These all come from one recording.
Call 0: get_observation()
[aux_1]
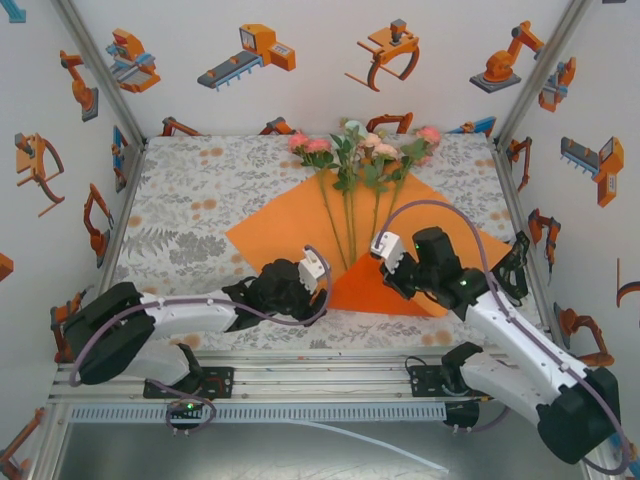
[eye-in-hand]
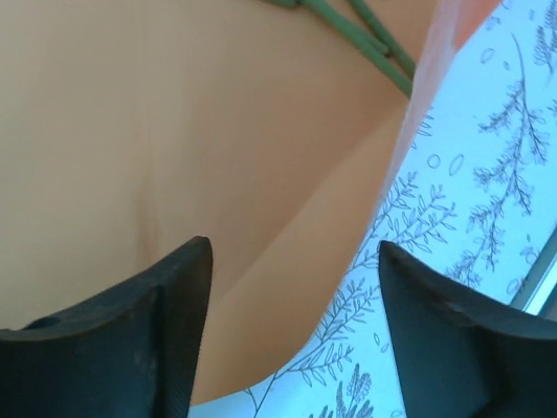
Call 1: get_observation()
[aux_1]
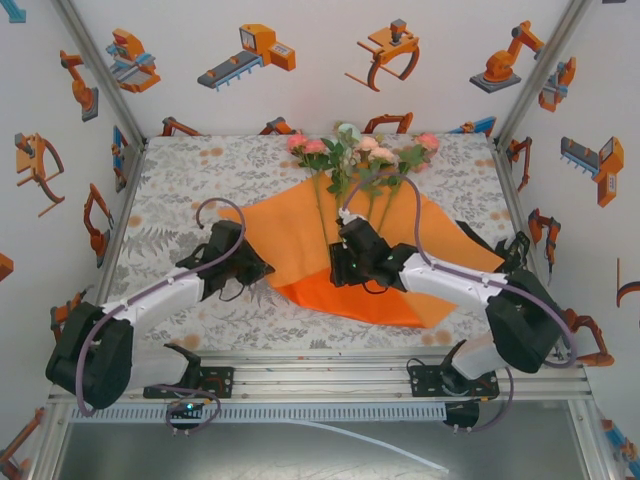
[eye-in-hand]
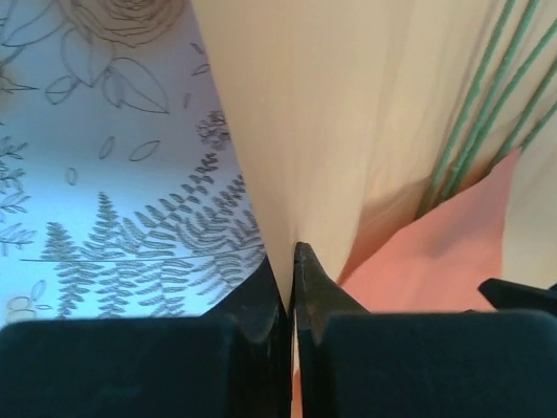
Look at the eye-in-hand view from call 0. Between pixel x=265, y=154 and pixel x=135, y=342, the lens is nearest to pixel x=135, y=342.
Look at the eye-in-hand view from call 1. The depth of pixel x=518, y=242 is 0.419 metres.
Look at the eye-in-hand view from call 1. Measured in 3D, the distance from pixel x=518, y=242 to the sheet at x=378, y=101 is 0.299 metres.
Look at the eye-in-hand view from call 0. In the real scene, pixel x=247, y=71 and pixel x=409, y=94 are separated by 0.075 metres, point to point.
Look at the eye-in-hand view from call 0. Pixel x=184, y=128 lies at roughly 0.175 metres from the camera.
